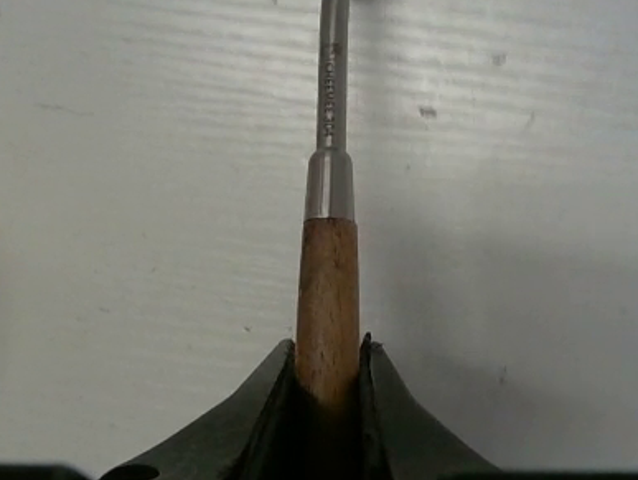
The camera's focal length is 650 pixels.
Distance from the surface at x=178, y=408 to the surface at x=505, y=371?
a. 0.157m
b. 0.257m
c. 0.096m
c
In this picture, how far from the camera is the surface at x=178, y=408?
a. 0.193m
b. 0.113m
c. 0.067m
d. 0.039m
a
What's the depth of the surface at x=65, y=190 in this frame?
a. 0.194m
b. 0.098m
a
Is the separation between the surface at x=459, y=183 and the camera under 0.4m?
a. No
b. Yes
b
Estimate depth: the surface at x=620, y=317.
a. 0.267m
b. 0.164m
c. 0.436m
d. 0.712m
b
